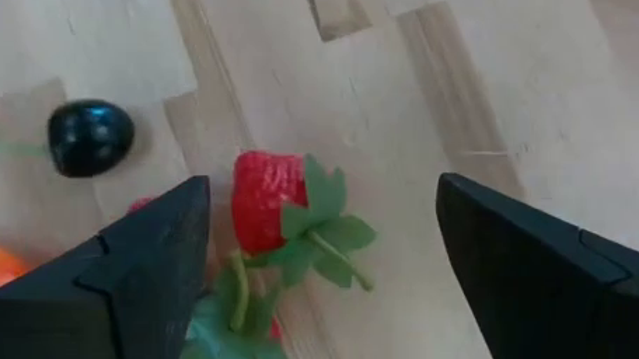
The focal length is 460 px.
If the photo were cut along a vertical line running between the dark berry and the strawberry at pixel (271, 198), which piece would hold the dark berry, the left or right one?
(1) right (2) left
2
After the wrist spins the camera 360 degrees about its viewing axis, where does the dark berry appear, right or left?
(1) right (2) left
2
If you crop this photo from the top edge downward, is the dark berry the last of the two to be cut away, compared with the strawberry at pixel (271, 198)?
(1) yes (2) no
2
